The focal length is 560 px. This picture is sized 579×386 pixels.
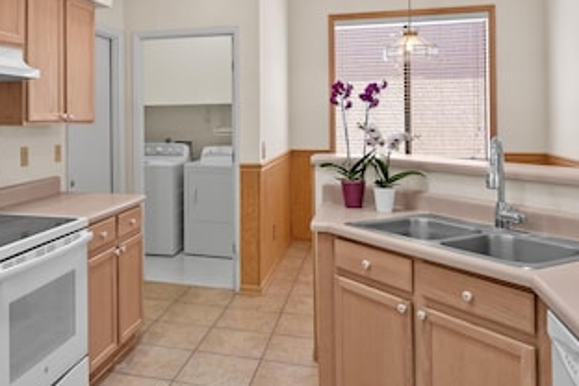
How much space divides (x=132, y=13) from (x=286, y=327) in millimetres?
2619

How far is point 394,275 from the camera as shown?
2285 mm

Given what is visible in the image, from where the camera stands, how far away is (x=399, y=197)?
3.03m

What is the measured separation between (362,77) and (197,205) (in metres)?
2.26

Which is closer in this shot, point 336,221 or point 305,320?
point 336,221

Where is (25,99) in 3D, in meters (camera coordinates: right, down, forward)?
(-1.26, -0.44, 2.48)

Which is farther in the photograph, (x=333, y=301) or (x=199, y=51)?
(x=199, y=51)

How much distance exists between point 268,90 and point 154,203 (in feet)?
4.95

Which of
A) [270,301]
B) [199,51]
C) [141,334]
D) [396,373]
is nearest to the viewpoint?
[396,373]

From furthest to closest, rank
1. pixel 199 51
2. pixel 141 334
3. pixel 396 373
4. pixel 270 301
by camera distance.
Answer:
1. pixel 199 51
2. pixel 270 301
3. pixel 141 334
4. pixel 396 373

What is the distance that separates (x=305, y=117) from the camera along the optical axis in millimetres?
6102

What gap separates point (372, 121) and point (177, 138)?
208 centimetres

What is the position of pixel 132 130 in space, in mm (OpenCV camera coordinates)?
(-1252, -492, 4362)

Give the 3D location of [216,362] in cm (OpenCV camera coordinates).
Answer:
(-42, 92, 321)

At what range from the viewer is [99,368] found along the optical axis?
2.78m

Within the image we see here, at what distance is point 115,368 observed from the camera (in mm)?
3020

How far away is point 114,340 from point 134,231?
59 cm

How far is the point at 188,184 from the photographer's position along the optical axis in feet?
16.9

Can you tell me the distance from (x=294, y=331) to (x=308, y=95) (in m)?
3.00

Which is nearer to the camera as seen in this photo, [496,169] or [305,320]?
[496,169]

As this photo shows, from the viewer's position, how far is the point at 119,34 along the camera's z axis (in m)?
4.21

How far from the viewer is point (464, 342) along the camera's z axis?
2.08 m

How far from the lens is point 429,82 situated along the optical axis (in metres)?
6.11
